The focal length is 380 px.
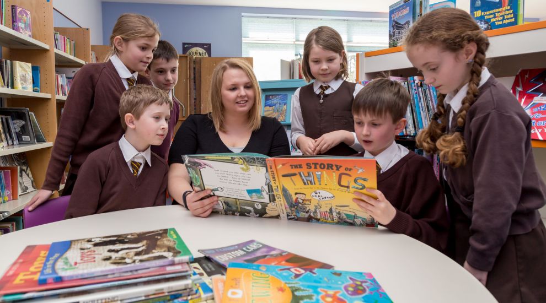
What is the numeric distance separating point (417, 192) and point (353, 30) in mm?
7208

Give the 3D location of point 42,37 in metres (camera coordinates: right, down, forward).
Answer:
(-1.95, -0.96, 3.18)

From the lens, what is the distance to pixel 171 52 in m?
2.21

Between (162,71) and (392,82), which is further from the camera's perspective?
(162,71)

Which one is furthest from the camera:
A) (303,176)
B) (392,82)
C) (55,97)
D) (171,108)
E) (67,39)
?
(67,39)

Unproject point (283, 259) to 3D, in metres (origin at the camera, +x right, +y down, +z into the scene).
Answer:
(0.02, 0.23, 0.79)

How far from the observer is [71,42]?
4184 millimetres

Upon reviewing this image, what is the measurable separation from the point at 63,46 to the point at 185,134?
3119 millimetres

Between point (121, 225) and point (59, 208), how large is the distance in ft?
1.49

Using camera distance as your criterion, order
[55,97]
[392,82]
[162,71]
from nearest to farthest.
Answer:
[392,82] < [162,71] < [55,97]

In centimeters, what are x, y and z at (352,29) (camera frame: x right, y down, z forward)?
(163, -252, 775)

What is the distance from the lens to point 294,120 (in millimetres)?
2020

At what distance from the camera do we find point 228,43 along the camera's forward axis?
7125mm

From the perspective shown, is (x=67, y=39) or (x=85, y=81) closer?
(x=85, y=81)

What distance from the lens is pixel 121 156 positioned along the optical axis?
1438 mm

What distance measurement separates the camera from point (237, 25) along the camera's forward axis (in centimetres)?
714

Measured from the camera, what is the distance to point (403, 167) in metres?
1.21

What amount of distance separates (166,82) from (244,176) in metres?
1.35

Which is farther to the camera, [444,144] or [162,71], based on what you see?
[162,71]

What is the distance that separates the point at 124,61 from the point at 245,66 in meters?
0.59

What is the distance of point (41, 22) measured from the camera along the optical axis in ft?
10.3

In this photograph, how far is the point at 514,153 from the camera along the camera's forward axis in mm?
958

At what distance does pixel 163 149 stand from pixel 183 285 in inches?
52.3
